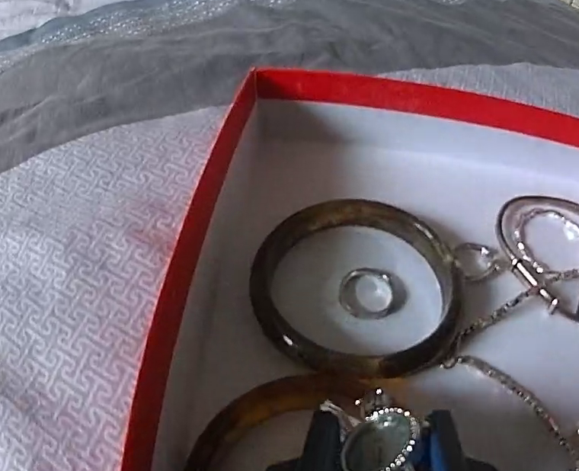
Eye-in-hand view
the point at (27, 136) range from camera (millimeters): 238
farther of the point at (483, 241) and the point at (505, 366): point at (483, 241)
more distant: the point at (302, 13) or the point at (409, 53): point at (302, 13)
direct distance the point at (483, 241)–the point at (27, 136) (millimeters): 248
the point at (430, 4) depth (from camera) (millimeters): 382
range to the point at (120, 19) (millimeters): 359
